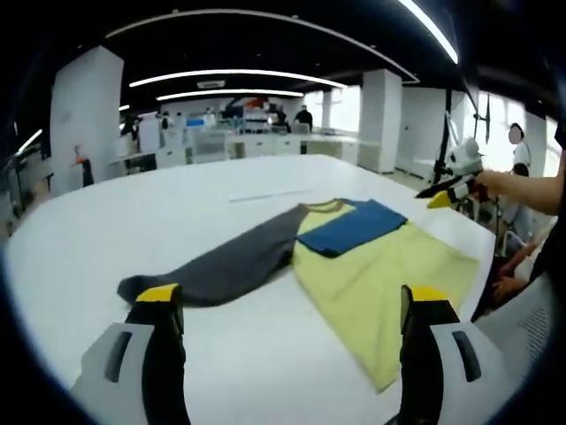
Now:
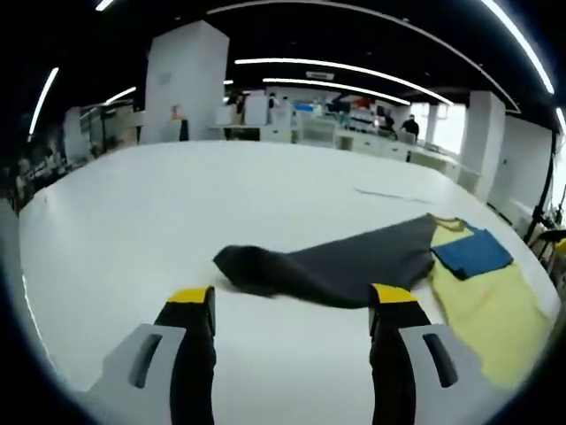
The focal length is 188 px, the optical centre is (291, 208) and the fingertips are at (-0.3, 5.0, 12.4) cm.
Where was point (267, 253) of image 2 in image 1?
[147, 279]
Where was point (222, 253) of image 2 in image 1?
[120, 286]
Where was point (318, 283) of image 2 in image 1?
[190, 296]
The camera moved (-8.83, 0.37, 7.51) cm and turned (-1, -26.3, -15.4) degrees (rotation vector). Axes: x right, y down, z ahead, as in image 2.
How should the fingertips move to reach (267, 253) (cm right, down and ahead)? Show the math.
Match in image 1: (147, 279)
Lens distortion: too large to triangulate
Estimated depth: about 19.2 cm
Right of the camera: about -2.5 cm
Down from the camera: about 4.8 cm
Offset = (right, down, depth) - fingertips = (-2.5, 4.8, 19.2) - (-0.3, 5.0, 12.4) = (-2.2, -0.2, 6.8) cm
Between the fingers? no
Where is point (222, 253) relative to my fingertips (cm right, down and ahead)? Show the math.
Match in image 1: (120, 286)
Lens distortion: too large to triangulate
Estimated depth: about 19.0 cm
Right of the camera: about -7.4 cm
Down from the camera: about 4.9 cm
Offset = (right, down, depth) - fingertips = (-7.4, 4.9, 19.0) - (-0.3, 5.0, 12.4) = (-7.1, -0.1, 6.6) cm
Between the fingers? no
